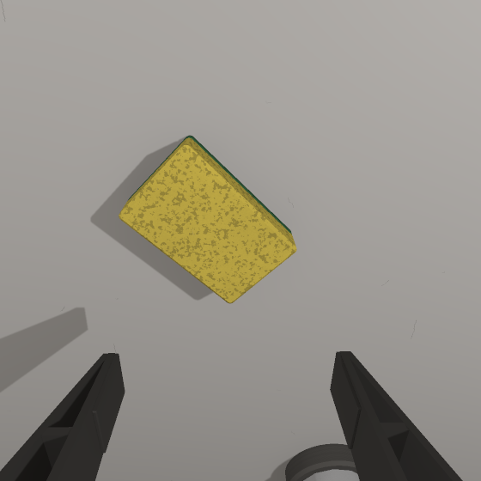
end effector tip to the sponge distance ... 10.8 centimeters
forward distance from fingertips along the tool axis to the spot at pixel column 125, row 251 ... 13.5 centimeters
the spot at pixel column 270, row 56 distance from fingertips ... 16.4 centimeters
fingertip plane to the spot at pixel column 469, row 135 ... 13.1 centimeters
